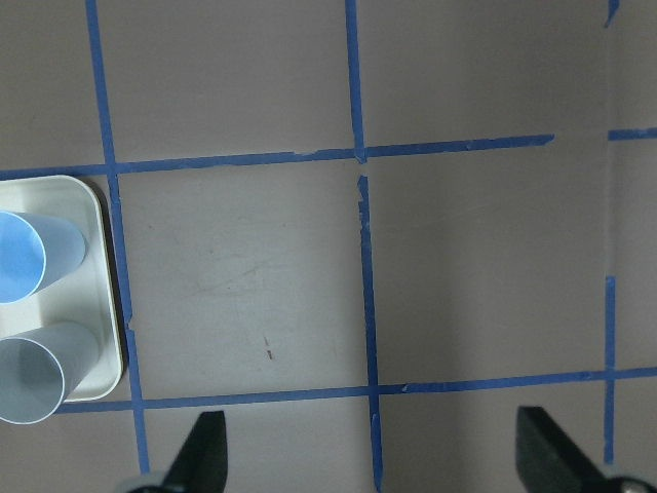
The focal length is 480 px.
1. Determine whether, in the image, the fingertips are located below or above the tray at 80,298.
Below
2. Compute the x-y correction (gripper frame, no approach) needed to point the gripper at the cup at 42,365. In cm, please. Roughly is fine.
Left: 29 centimeters, then down: 9 centimeters
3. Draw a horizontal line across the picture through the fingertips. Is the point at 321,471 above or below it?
Below
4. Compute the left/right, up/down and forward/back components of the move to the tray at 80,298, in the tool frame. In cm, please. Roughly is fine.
Left: 26 centimeters, then down: 3 centimeters, then forward: 31 centimeters
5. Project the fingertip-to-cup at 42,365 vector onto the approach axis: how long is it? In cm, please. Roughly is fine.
29 centimeters
